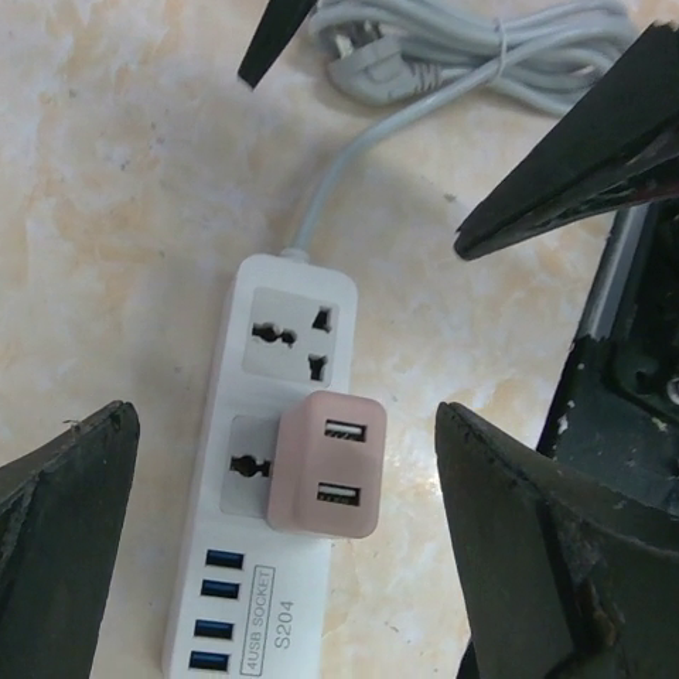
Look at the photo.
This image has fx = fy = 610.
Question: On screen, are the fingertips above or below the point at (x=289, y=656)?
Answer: The fingertips appear above the point at (x=289, y=656) in the image.

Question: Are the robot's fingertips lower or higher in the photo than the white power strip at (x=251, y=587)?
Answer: In the photo, the robot's fingertips appear higher than the white power strip at (x=251, y=587).

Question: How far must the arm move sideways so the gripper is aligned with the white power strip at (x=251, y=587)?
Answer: That's 11 mm to the left.

